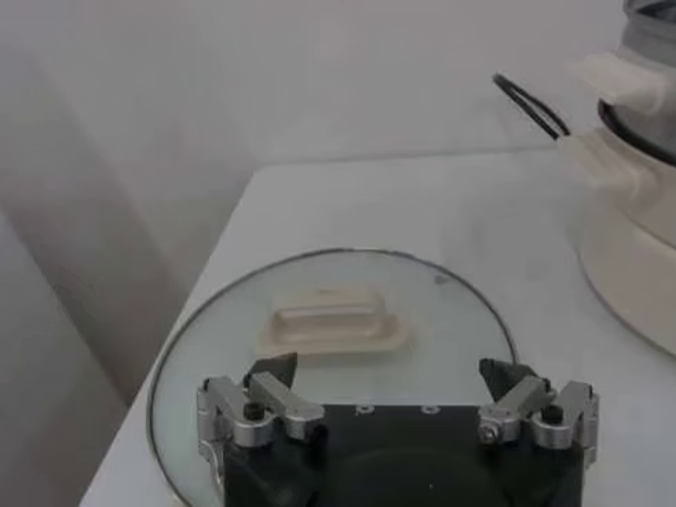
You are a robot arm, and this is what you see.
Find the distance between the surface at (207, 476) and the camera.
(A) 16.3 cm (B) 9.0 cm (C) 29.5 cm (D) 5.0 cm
(C)
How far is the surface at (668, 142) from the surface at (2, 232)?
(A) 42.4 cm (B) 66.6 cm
(B)
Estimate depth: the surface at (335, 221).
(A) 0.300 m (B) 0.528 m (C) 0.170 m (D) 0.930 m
(B)
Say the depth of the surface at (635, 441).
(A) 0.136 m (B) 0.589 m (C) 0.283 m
(C)
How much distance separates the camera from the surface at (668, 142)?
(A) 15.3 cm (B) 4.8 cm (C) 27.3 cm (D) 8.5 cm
(C)
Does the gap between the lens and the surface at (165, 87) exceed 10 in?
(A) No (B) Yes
(B)
